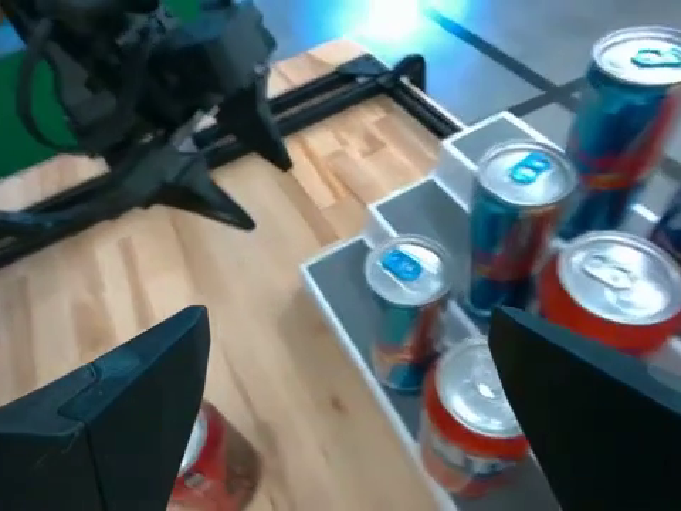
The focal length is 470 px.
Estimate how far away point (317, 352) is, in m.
0.441
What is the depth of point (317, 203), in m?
0.558
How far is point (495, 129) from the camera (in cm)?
41.9
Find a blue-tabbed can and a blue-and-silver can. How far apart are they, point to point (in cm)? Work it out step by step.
Blue-tabbed can: pixel (650, 58), depth ≈ 23.8 cm
Blue-and-silver can: pixel (527, 179), depth ≈ 25.4 cm
Gap in the image plane ≈ 8.3 cm
Depth gap = 25.4 − 23.8 = 1.6 cm
Straight-line distance = √(gap in the image plane² + depth gap²) = √(8.3² + 1.6²) = 8.5 cm
